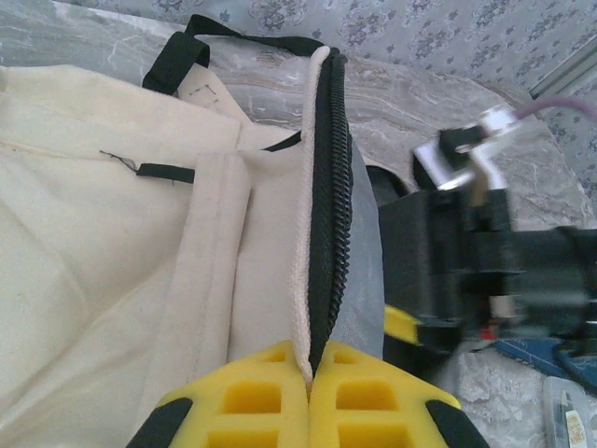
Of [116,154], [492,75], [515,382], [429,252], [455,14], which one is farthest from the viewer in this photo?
[492,75]

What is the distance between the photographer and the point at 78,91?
259mm

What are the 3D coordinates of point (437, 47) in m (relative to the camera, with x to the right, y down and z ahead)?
(0.195, -0.256, 0.523)

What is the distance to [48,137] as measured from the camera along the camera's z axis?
243mm

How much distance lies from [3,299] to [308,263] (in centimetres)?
20.0

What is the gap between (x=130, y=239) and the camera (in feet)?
0.756

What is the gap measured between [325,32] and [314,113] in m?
0.418

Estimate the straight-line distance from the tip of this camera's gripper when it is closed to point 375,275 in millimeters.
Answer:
74

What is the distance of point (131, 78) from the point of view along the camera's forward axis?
1.109 ft

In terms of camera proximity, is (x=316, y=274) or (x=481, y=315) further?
(x=481, y=315)

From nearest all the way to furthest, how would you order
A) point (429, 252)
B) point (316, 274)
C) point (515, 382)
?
point (316, 274) < point (429, 252) < point (515, 382)

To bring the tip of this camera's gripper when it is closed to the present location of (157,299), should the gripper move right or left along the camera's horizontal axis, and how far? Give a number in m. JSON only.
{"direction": "left", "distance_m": 0.095}

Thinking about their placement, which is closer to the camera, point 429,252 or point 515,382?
point 429,252

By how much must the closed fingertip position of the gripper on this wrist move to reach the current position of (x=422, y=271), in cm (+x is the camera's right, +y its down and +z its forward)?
(5.0, -1.5, 6.5)

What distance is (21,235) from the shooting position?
207mm

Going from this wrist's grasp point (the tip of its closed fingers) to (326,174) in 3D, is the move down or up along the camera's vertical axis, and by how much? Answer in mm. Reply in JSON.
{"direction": "up", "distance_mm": 47}

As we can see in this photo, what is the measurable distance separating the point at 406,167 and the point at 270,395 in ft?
1.310

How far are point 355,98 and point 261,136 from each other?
188 mm

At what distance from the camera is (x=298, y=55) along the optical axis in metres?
0.445

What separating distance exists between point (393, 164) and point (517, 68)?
0.370 meters

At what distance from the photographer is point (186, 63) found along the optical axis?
1.037ft

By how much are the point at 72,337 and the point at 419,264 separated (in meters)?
0.193

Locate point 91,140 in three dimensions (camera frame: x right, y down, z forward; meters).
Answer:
(-0.148, -0.059, 0.254)

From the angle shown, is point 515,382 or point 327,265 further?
point 515,382

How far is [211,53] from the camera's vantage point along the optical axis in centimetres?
39.2

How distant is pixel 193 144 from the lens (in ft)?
0.940

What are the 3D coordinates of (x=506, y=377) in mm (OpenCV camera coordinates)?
(201, 151, 358)
